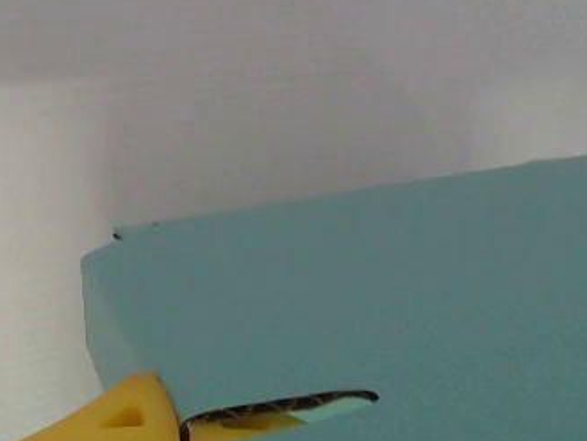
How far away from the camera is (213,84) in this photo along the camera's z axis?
250 mm

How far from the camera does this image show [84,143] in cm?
22.7

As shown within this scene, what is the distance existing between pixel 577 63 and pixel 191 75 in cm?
18.6

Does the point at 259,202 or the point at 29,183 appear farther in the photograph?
the point at 259,202

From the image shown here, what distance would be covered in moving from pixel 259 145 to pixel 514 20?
5.49 inches

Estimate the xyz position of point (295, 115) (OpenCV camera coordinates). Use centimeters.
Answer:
(0.0, -4.0, 26.4)

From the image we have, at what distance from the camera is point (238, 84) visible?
0.834ft

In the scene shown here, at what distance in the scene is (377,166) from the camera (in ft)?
0.915

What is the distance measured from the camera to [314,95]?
269 mm

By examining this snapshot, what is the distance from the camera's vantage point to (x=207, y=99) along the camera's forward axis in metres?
0.248

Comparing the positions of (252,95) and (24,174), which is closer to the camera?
(24,174)

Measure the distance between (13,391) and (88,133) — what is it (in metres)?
0.086

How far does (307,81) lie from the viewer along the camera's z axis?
0.268m

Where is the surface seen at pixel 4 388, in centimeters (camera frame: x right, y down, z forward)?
(-8.9, 5.2, 21.0)

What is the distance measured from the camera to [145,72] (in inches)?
9.37

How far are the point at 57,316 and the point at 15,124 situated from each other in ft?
0.210

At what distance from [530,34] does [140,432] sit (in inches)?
11.54

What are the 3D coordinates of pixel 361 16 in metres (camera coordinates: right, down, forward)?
(0.027, -0.082, 0.282)

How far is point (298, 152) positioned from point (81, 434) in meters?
0.196

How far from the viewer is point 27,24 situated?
0.220 m
